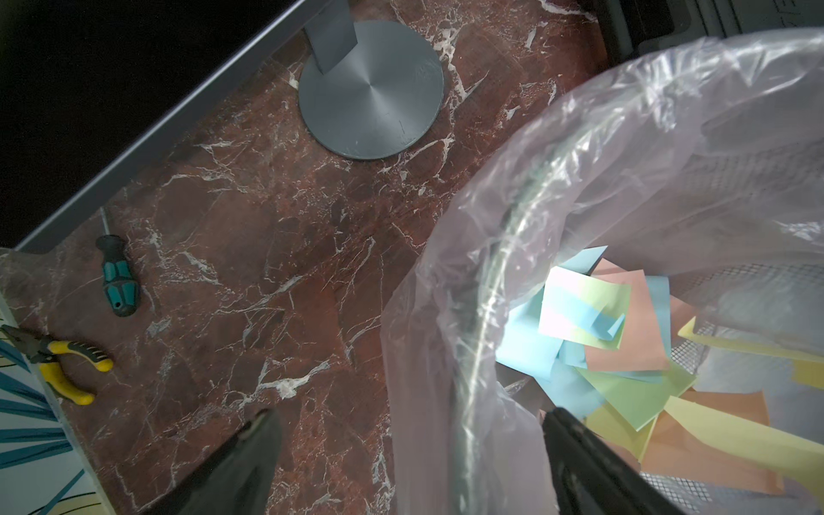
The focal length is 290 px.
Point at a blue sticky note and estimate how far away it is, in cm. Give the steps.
Location: (568, 389)
Opposite edges: (555, 404), (583, 377)
Size in pixels = √((583 - 555)² + (404 - 377)²) = 39 px
Real size ≈ 3.1 cm
Distance from the camera = focal length × real size / size in pixels = 290 × 3.1 / 39 = 23.1 cm
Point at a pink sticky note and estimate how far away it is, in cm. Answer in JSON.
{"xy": [639, 355], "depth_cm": 21.3}
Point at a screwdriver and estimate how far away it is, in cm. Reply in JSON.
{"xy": [121, 288], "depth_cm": 34.5}
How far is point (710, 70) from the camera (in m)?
0.09
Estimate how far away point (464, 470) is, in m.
0.07
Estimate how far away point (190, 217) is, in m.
0.38
